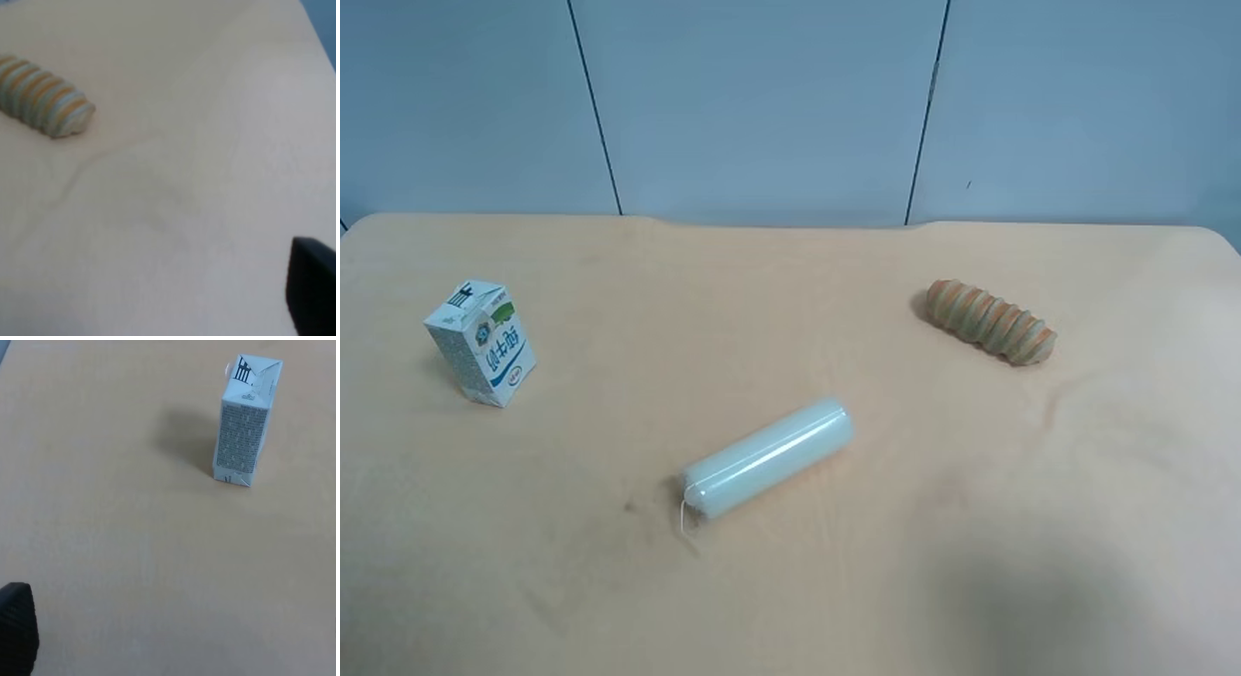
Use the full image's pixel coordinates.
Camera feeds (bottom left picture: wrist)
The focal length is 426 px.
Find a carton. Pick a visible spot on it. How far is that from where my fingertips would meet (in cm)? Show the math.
Where the fingertips would meet: pixel (188, 608), depth ≈ 12.0 cm
Carton: pixel (243, 424), depth ≈ 36.9 cm
Forward = object depth - fingertip depth = 36.9 - 12.0 = 24.9 cm
Right of the fingertips ≈ 5.5 cm
Down from the fingertips ≈ -10.1 cm
Straight-line distance = √(forward² + right² + down²) = √(24.9² + 5.5² + (-10.1)²) = 27.4 cm
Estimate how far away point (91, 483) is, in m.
0.44
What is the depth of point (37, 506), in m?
0.43
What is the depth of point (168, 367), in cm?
53.6
